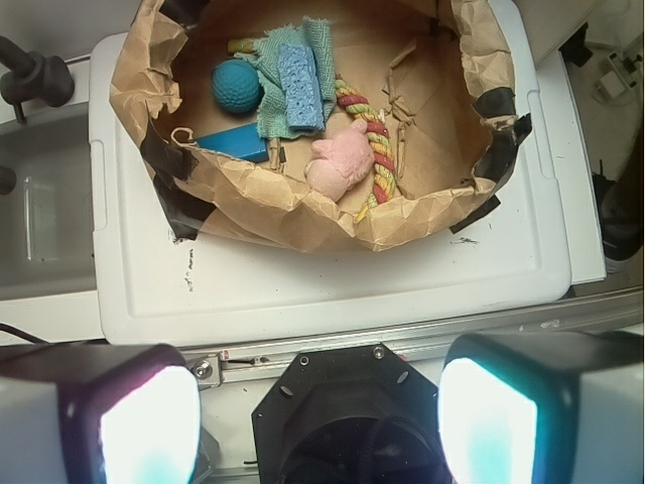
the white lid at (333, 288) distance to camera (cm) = 28
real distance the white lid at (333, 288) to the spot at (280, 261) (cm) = 5
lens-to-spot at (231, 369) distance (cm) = 28
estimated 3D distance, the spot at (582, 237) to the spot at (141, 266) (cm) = 39
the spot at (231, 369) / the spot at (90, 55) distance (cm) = 34
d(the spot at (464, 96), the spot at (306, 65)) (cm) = 13
